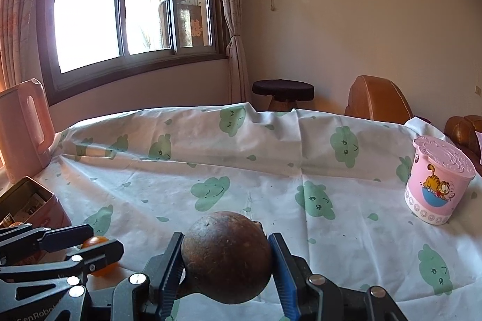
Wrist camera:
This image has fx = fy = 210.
Operator: Please identify which of the dull brown-purple round fruit near <225, 248> and the dark round stool near <286, 92> is nearest the camera.
Robot: The dull brown-purple round fruit.
Operator: Find the true width of the dull brown-purple round fruit near <225, 248>. No need to be exact.
Robot: 4 cm.
